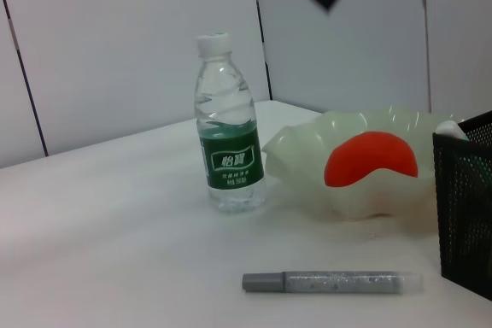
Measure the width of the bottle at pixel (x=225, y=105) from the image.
0.058 metres
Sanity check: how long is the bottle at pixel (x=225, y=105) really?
0.176 metres
